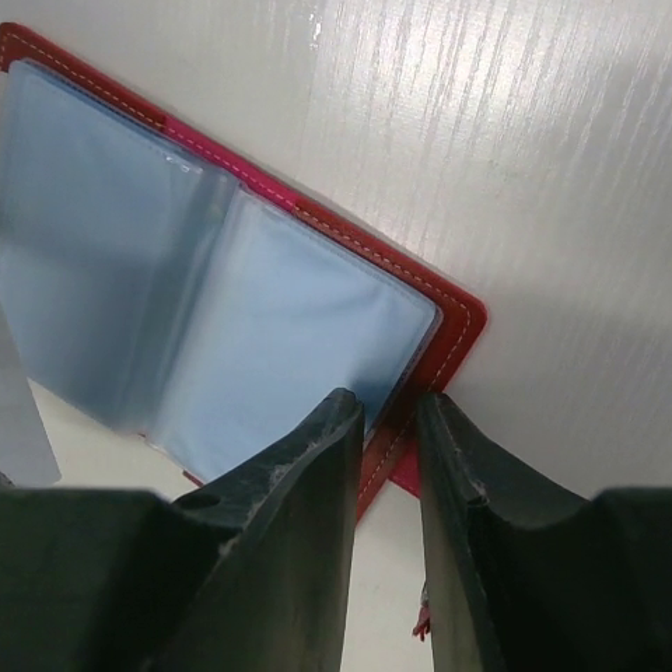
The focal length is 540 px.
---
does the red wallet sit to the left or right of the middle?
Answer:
Right.
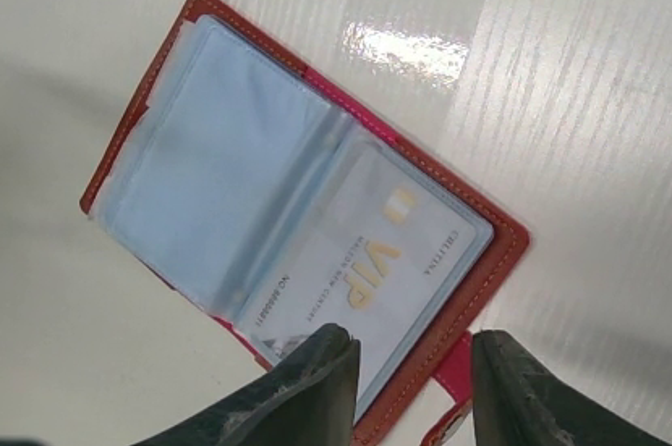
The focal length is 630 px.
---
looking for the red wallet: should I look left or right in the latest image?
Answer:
Right.
